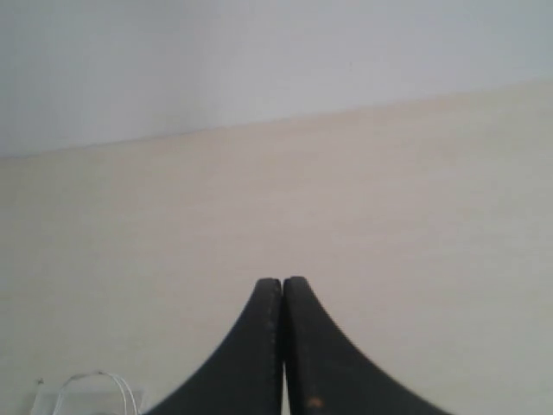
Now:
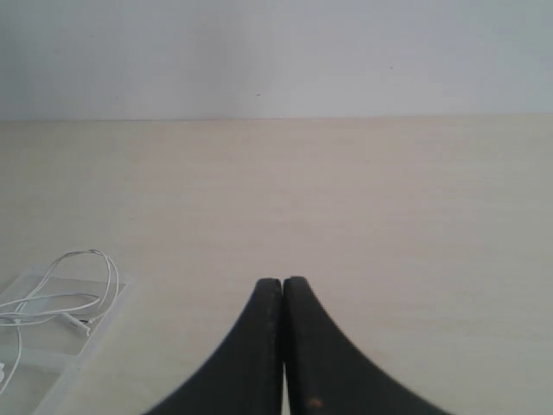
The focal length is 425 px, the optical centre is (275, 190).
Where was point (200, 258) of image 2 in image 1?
[205, 347]
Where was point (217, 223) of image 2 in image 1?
[212, 295]
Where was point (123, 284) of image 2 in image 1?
[139, 393]
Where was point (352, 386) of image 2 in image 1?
on the gripper
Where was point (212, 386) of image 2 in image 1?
on the gripper
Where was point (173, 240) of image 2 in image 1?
[173, 326]
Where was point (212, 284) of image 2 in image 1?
hidden
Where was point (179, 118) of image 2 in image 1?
[138, 144]
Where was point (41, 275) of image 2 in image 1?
[55, 393]
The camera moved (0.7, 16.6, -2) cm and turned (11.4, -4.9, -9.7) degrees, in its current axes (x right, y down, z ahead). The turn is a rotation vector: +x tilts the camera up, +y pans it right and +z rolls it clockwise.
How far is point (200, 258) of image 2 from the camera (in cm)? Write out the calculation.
In image 1: (205, 347)
Lens distortion: small
Without the rotation = (205, 347) rotated by (-11.4, 4.9, 9.7) degrees = (202, 436)
Parallax in y = 436 − 258 = 178 px
Pixels from centre = 436 − 190 = 246 px
Depth = (focal length × move down − pixels from centre × move ahead) / parallax = (425 × 16.6 − 246 × (-2)) / 178 = (7055 − (-492)) / 178 = 7547 / 178 = 42.4 cm
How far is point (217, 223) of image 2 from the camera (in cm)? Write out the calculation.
In image 1: (212, 295)
Lens distortion: small
Without the rotation = (212, 295) rotated by (-11.4, 4.9, 9.7) degrees = (220, 378)
Parallax in y = 378 − 223 = 155 px
Pixels from centre = 378 − 190 = 188 px
Depth = (focal length × move down − pixels from centre × move ahead) / parallax = (425 × 16.6 − 188 × (-2)) / 155 = (7055 − (-376)) / 155 = 7431 / 155 = 47.9 cm
